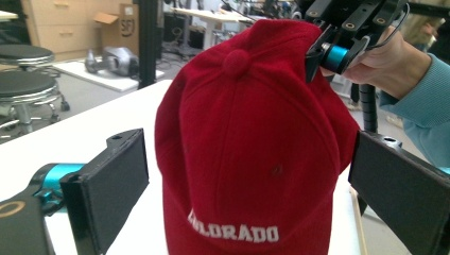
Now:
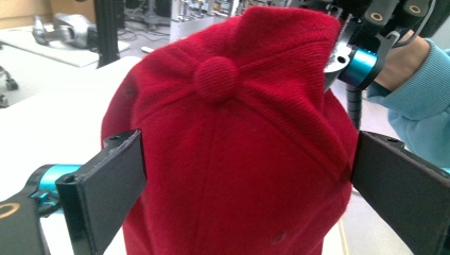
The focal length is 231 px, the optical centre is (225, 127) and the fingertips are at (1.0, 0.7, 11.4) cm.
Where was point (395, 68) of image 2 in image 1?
[398, 77]
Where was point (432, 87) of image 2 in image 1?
[436, 95]
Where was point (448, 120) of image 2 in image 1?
out of view
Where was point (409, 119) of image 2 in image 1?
[422, 127]
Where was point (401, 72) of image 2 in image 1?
[405, 81]
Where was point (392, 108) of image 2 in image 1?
[403, 116]
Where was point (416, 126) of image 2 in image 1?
[429, 134]
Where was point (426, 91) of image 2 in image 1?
[433, 100]
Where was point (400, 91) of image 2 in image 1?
[407, 99]
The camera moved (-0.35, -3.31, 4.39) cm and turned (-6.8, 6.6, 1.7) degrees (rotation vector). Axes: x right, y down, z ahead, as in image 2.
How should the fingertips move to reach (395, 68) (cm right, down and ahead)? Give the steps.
In image 1: (398, 77)
Lens distortion: small
With the camera's turn undone = (398, 77) rotated by (6.8, -6.6, -1.7) degrees = (363, 48)
Parallax in x = 363 − 395 = -32 px
Pixels from centre = 363 − 225 = 138 px
Depth = (focal length × move right − pixels from centre × move ahead) ÷ parallax = (231 × (-0.35) − 138 × 4.39) ÷ (-32) = (-80.85 − 605.82) ÷ (-32) = -686.67 ÷ (-32) = 21.5 cm
Right of the camera ≈ 16.0 cm
Down from the camera ≈ -5.5 cm
From the fingertips = (right, down, depth) − fingertips = (16.0, -5.5, 21.5) − (1.0, 0.7, 11.4) = (15.0, -6.2, 10.1) cm
Is that point where the fingertips would close? no
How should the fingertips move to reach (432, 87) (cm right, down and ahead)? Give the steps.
In image 1: (436, 95)
Lens distortion: small
With the camera's turn undone = (436, 95) rotated by (6.8, -6.6, -1.7) degrees = (395, 65)
Parallax in x = 395 − 432 = -37 px
Pixels from centre = 395 − 225 = 170 px
Depth = (focal length × move right − pixels from centre × move ahead) ÷ parallax = (231 × (-0.35) − 170 × 4.39) ÷ (-37) = (-80.85 − 746.3) ÷ (-37) = -827.15 ÷ (-37) = 22.4 cm
Right of the camera ≈ 20.3 cm
Down from the camera ≈ -3.9 cm
From the fingertips = (right, down, depth) − fingertips = (20.3, -3.9, 22.4) − (1.0, 0.7, 11.4) = (19.3, -4.6, 11.0) cm
Is that point where the fingertips would close? no
